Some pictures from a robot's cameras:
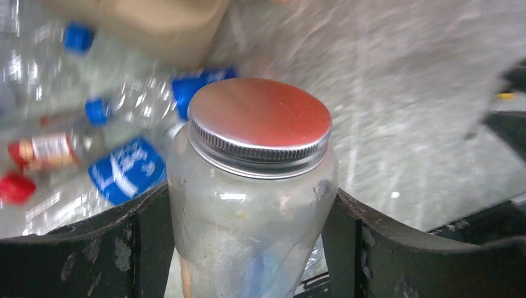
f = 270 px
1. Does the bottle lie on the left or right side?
Left
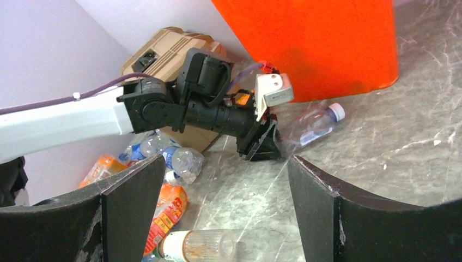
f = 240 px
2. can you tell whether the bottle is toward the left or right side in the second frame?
Right
